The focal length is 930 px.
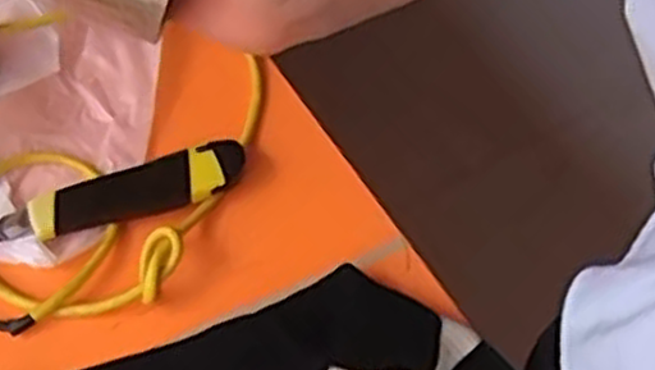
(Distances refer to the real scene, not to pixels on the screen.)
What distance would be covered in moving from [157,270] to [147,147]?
10.7 centimetres

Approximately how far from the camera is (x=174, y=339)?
0.552 meters

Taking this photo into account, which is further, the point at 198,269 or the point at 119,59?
the point at 119,59

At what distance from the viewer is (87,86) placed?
2.137ft

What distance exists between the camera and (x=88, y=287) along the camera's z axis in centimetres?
55.0

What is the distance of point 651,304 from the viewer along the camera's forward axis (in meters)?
0.448

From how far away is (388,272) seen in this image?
59.2 centimetres

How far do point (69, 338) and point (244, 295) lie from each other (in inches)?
4.26

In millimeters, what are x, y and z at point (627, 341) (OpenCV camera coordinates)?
(135, 70, 453)

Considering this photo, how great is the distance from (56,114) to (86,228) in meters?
0.109

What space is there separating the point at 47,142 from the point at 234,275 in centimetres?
15.9

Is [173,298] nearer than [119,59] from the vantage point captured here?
Yes

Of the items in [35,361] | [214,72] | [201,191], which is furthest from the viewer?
[214,72]

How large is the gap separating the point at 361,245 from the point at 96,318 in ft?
0.559

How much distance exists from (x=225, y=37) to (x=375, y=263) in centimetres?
22.8

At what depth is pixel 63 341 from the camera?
538 mm

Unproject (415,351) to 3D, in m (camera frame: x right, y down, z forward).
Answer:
(0.046, 0.089, 0.520)

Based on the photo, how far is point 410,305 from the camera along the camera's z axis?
0.549 m

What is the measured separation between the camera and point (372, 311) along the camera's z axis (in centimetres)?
54.8

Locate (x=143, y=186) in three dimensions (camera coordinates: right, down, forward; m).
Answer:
(-0.118, 0.001, 0.587)

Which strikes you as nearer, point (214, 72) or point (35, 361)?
point (35, 361)

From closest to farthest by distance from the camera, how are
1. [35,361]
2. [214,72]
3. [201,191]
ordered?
[35,361] → [201,191] → [214,72]

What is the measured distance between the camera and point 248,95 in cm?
66.3
